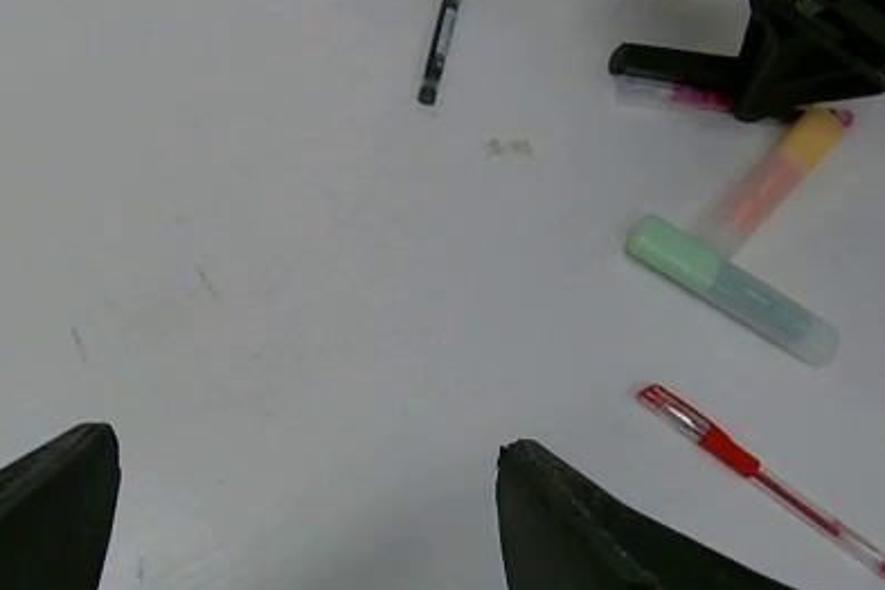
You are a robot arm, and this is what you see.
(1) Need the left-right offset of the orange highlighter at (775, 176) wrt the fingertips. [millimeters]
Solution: Right: 239 millimeters.
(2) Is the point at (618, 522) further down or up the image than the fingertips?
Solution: Down.
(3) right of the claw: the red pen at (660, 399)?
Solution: Yes.
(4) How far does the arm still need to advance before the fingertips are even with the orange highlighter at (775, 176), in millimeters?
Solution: 294 millimeters.
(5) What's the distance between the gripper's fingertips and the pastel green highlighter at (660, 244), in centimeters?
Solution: 34.4 centimeters.
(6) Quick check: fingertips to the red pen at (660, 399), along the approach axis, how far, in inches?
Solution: 6.8 inches.
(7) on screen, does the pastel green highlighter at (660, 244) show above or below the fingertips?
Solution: Above.
